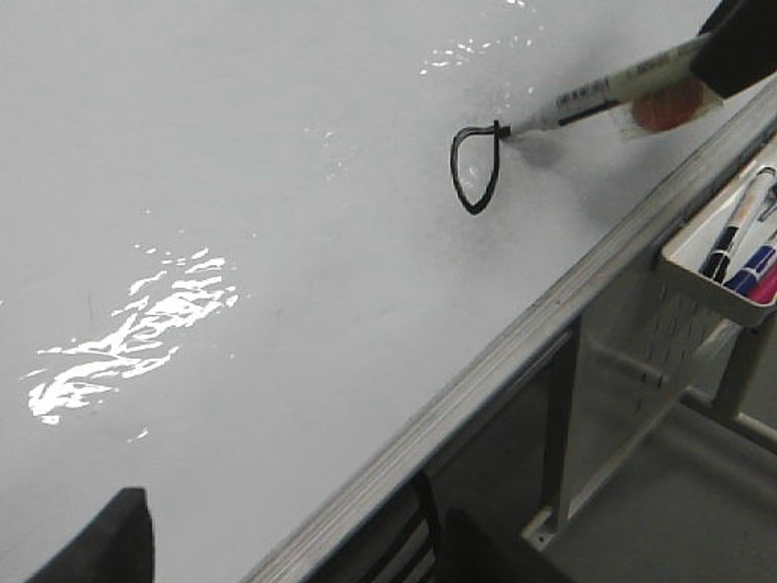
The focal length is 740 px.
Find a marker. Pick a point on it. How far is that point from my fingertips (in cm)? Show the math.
Where the fingertips would meet: pixel (293, 542), depth ≈ 11.6 cm
Marker: pixel (664, 68), depth ≈ 31.0 cm
Ahead = object depth - fingertip depth = 31.0 - 11.6 = 19.4 cm
Right of the fingertips ≈ 15.3 cm
Down from the fingertips ≈ -14.2 cm
Distance = √(ahead² + right² + down²) = √(19.4² + 15.3² + (-14.2)²) = 28.5 cm
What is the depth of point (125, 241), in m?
0.29
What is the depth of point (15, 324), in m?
0.28
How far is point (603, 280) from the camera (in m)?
0.39
